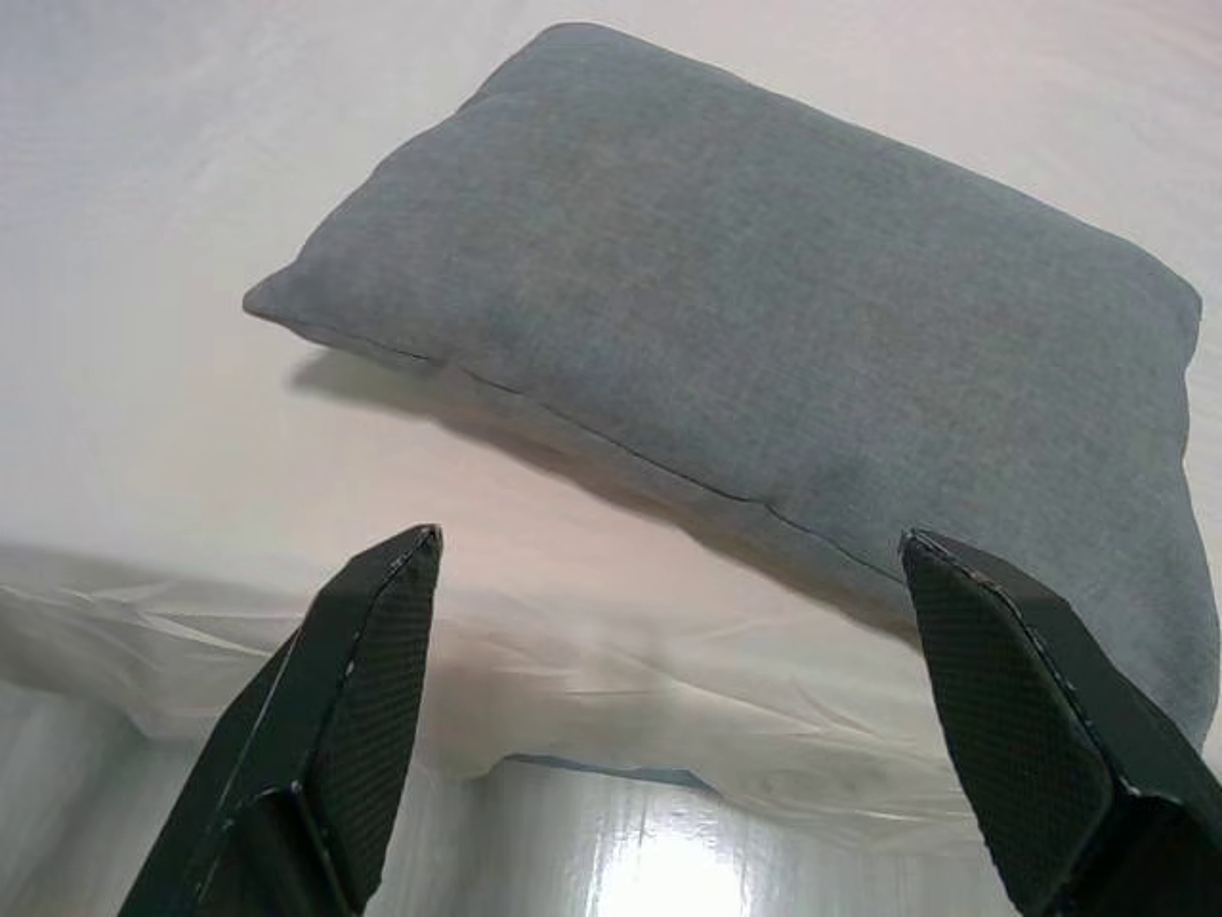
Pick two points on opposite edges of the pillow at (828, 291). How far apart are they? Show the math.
True size ≈ 19.1 cm
Opposite edges: (718, 532), (897, 143)
Size in pixels = √((897 − 718)² + (532 − 143)²) = 428 px
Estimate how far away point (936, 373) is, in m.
0.281
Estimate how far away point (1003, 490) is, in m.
0.275
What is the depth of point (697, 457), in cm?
28.7
